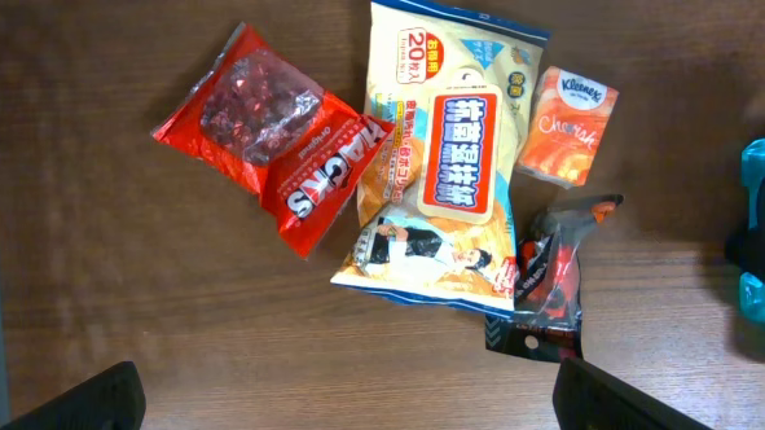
If the hand keeps moving straight where it points, how far until the fingertips are level with the yellow snack bag near <445, 169>? (Unit: cm) Don't use digits.
twenty-one centimetres
Relative to where the hand is now, is the red candy bag near <276, 136> left or right?
left
Could you estimate how far the orange tissue pack near <566, 122> is from the fingertips of the gripper? (Unit: cm) Don't use digits.
twenty-eight centimetres
Fingertips to the dark red-and-black packet near <546, 280>: how far? (Unit: cm) Don't use digits.
twenty-four centimetres
What direction, left or right, puts the gripper in line with the yellow snack bag near <445, 169>?
right
gripper pushed 50 centimetres where it points... still short of the red candy bag near <276, 136>? (Y/N)
N
